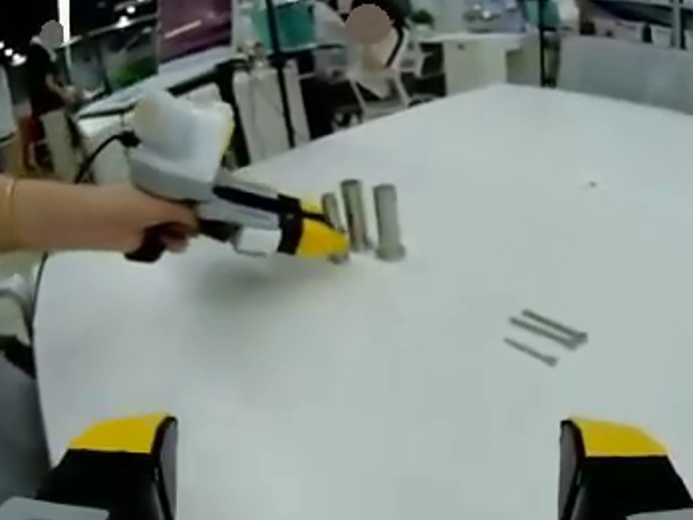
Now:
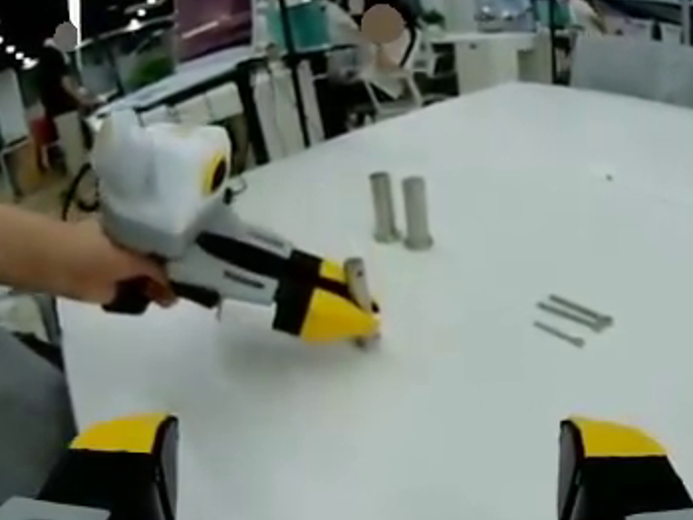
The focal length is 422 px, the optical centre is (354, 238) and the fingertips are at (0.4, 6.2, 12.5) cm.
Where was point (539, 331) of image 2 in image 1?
[510, 348]
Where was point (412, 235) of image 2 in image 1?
[383, 245]
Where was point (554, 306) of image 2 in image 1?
[528, 322]
